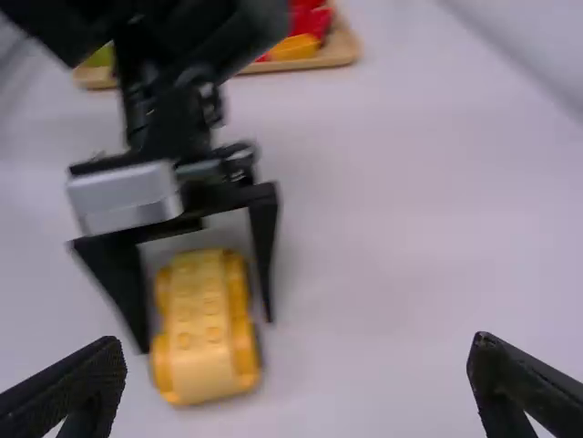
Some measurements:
Lateral shift needed to align the end effector with the yellow block @ (205, 358) in mm?
left: 47
From what the wrist cam shows, up or down to be dead-on the yellow block @ (205, 358)?
down
